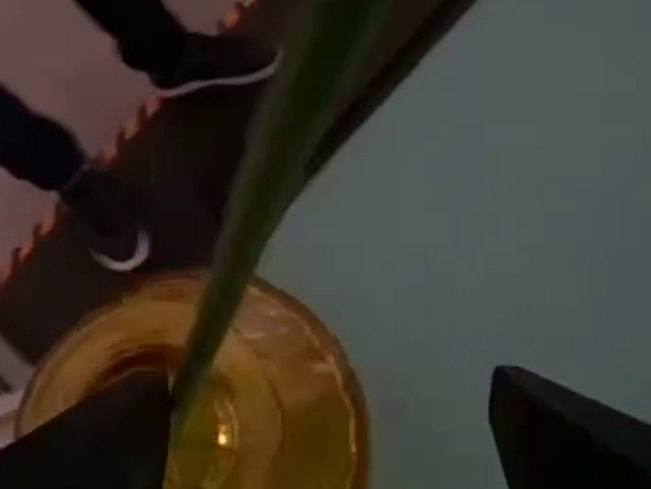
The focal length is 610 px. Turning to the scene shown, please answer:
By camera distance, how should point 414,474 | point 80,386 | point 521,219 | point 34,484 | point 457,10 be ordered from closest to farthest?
1. point 34,484
2. point 80,386
3. point 414,474
4. point 521,219
5. point 457,10

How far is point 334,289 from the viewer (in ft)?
0.642

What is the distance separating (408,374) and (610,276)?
0.219 ft

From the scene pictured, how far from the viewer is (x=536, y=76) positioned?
8.50 inches

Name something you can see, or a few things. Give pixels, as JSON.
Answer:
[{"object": "yellow glass vase", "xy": [208, 461]}]

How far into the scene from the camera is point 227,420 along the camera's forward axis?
10.4cm

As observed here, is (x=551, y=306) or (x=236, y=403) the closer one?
(x=236, y=403)

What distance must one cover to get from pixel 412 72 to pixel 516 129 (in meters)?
0.041

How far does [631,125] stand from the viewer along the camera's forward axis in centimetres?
20.6

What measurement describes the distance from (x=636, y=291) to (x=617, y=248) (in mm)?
14

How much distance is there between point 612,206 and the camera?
7.75 inches

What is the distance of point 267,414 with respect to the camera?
10.5 cm

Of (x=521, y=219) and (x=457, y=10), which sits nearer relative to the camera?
(x=521, y=219)

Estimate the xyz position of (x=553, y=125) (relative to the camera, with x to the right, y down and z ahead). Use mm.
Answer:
(74, -38, 209)

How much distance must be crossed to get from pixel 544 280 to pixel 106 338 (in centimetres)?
13.4

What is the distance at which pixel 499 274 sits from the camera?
0.632 feet

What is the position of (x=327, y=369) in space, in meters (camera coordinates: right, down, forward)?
(0.000, 0.022, 0.109)

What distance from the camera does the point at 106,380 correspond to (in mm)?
103
